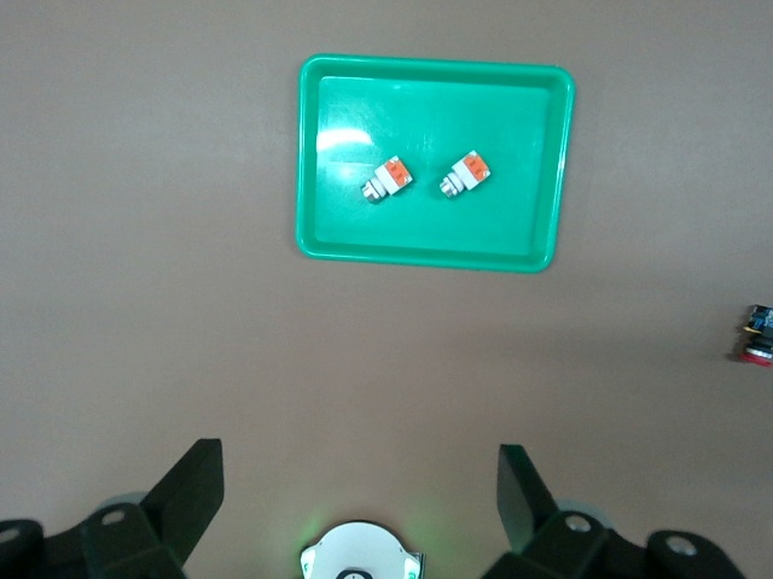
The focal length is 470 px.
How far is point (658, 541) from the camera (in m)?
0.099
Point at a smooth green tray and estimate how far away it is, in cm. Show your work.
Pixel: (371, 109)
Endpoints: (299, 156), (563, 170)
Span in the image = √((563 - 299)² + (170 - 156)²) = 264 px
Actual span ≈ 33.6 cm
Depth = focal length · actual span / span in the image = 470 · 33.6 / 264 = 59.8 cm
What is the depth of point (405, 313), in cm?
65.6
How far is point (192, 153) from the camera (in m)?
0.622
